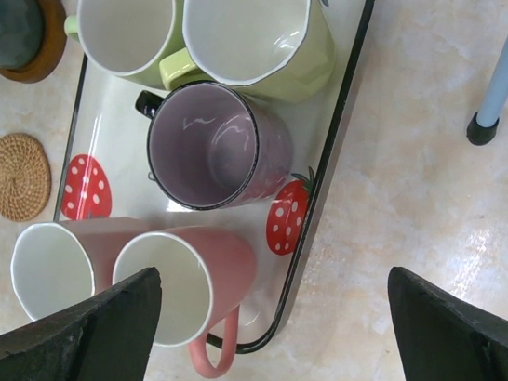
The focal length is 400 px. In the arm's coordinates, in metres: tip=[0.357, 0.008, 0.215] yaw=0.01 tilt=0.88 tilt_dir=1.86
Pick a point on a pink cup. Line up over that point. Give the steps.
Pink cup: at (201, 256)
Going straight down, the gripper lands at: (352, 237)
Offset right in the image ≈ -0.085 m
Offset up in the image ≈ -0.008 m
Image right, in the arm's axes = (cos(yaw), sin(yaw)) = (cos(0.01), sin(0.01)) = (1.000, 0.010)
Image up, in the arm's axes = (-sin(yaw), cos(yaw)) = (-0.010, 1.000)
Move = offset right × image right + offset up × image up = -0.085 × (1.000, 0.010) + (-0.008) × (-0.010, 1.000) = (-0.085, -0.009) m
Goal = tip + move = (0.357, 0.008) + (-0.085, -0.009) = (0.272, -0.001) m
Distance to move = √((-0.085)² + (-0.009)²) = 0.085 m
Lined up already (within 0.02 m)? 0.085 ≥ 0.02, so no
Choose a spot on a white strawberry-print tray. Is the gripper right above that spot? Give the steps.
White strawberry-print tray: at (108, 185)
Going straight down, the gripper lands at: (352, 237)
Offset right in the image ≈ -0.250 m
Offset up in the image ≈ 0.045 m
Image right, in the arm's axes = (cos(yaw), sin(yaw)) = (cos(0.01), sin(0.01)) = (1.000, 0.010)
Image up, in the arm's axes = (-sin(yaw), cos(yaw)) = (-0.010, 1.000)
Move = offset right × image right + offset up × image up = -0.250 × (1.000, 0.010) + 0.045 × (-0.010, 1.000) = (-0.250, 0.042) m
Goal = tip + move = (0.357, 0.008) + (-0.250, 0.042) = (0.107, 0.050) m
Distance to move = √((-0.250)² + 0.042²) = 0.254 m
Lined up (within 0.02 m)? 0.254 ≥ 0.02, so no
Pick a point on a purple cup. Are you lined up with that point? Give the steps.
Purple cup: at (220, 145)
Going straight down, the gripper lands at: (352, 237)
Offset right in the image ≈ -0.115 m
Offset up in the image ≈ 0.079 m
Image right, in the arm's axes = (cos(yaw), sin(yaw)) = (cos(0.01), sin(0.01)) = (1.000, 0.010)
Image up, in the arm's axes = (-sin(yaw), cos(yaw)) = (-0.010, 1.000)
Move = offset right × image right + offset up × image up = -0.115 × (1.000, 0.010) + 0.079 × (-0.010, 1.000) = (-0.116, 0.078) m
Goal = tip + move = (0.357, 0.008) + (-0.116, 0.078) = (0.241, 0.086) m
Distance to move = √((-0.116)² + 0.078²) = 0.140 m
Lined up (within 0.02 m)? 0.140 ≥ 0.02, so no
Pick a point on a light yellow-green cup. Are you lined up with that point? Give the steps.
Light yellow-green cup: at (259, 40)
Going straight down, the gripper lands at: (352, 237)
Offset right in the image ≈ -0.071 m
Offset up in the image ≈ 0.159 m
Image right, in the arm's axes = (cos(yaw), sin(yaw)) = (cos(0.01), sin(0.01)) = (1.000, 0.010)
Image up, in the arm's axes = (-sin(yaw), cos(yaw)) = (-0.010, 1.000)
Move = offset right × image right + offset up × image up = -0.071 × (1.000, 0.010) + 0.159 × (-0.010, 1.000) = (-0.073, 0.158) m
Goal = tip + move = (0.357, 0.008) + (-0.073, 0.158) = (0.284, 0.166) m
Distance to move = √((-0.073)² + 0.158²) = 0.174 m
Lined up (within 0.02 m)? 0.174 ≥ 0.02, so no
